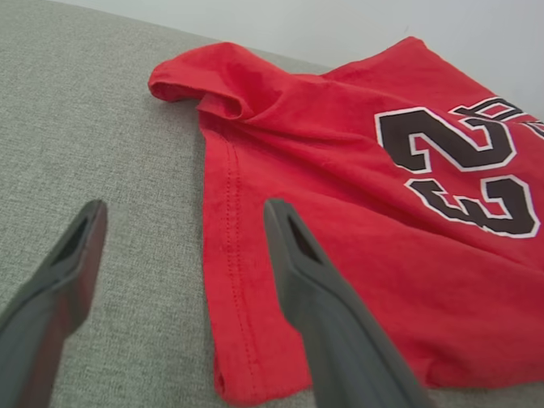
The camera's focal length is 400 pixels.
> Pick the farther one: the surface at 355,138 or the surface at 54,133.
surface at 355,138
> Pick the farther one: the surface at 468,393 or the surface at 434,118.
surface at 434,118
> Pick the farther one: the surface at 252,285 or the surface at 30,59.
surface at 30,59
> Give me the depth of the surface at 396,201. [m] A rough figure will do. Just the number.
0.23
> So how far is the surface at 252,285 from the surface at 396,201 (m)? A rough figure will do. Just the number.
0.10
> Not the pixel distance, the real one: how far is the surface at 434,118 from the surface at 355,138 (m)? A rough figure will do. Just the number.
0.05
